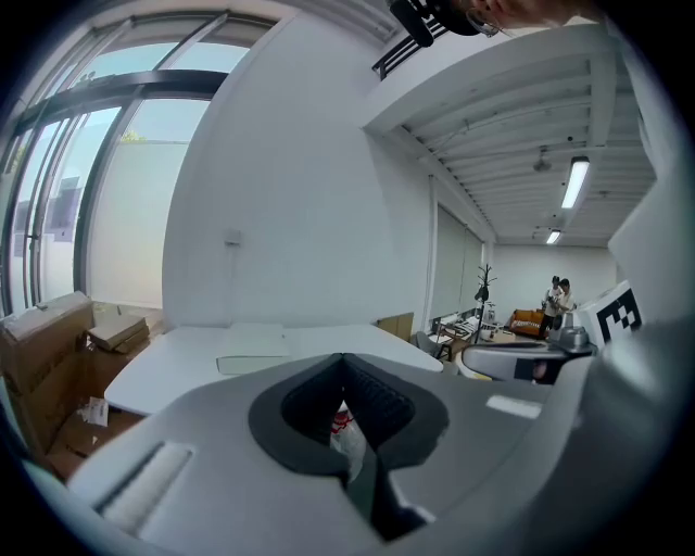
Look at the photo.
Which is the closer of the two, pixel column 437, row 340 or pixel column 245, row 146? pixel column 245, row 146
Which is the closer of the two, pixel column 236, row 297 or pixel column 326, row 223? pixel column 236, row 297
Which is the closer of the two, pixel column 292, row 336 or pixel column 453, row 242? pixel column 292, row 336
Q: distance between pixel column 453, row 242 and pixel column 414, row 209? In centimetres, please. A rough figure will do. 166
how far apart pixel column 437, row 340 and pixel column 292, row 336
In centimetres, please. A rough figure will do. 208
